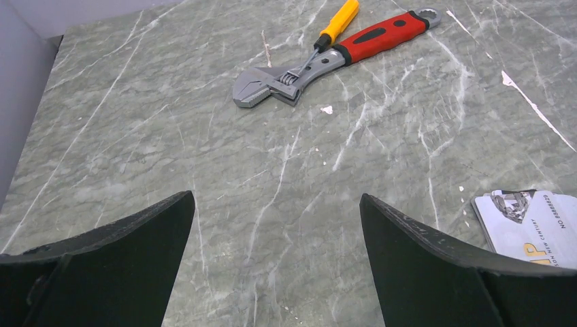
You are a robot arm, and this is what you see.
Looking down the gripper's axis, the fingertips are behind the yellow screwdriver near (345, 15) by 27.3 cm.
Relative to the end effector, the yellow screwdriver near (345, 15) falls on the right.
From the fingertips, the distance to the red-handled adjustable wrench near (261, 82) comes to 18.4 cm.
